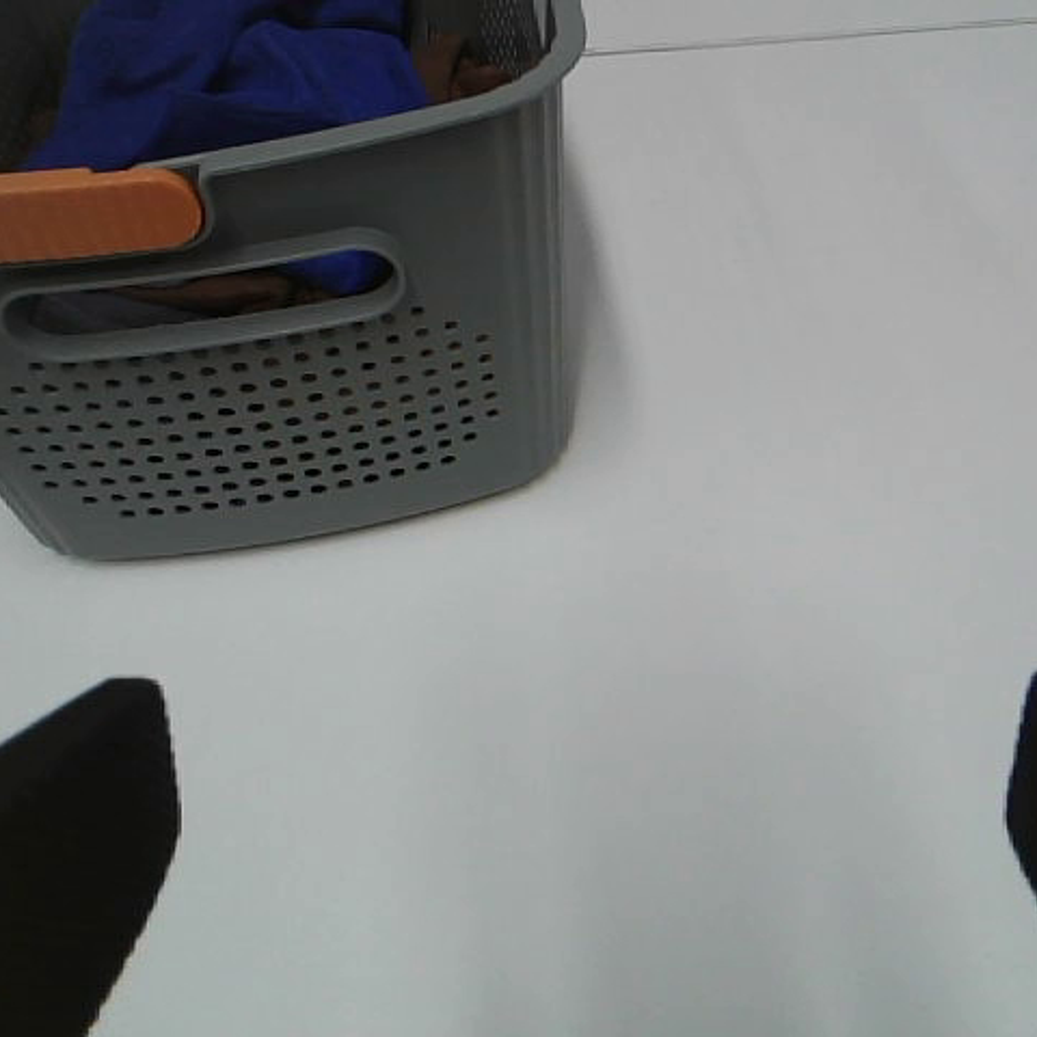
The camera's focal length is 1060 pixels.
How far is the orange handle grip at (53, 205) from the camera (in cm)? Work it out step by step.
Physical span ≈ 2.4 cm
Edges: (52, 172), (57, 260)
Span in the image = √((57 − 52)² + (260 − 172)²) = 88 px
Distance = focal length × physical span ÷ span in the image = 1060 × 2.4 ÷ 88 = 28.9 cm
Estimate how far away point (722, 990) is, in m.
0.334
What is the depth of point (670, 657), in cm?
40.8
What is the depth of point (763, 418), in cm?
48.6
